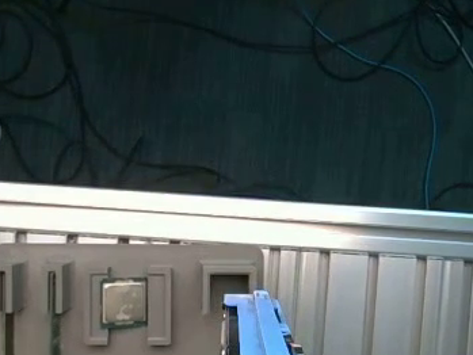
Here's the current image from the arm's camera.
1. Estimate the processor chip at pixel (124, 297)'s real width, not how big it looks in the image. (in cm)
Best guess: 3.3 centimetres.
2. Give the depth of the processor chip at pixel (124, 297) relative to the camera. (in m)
It's roughly 0.401 metres from the lens.
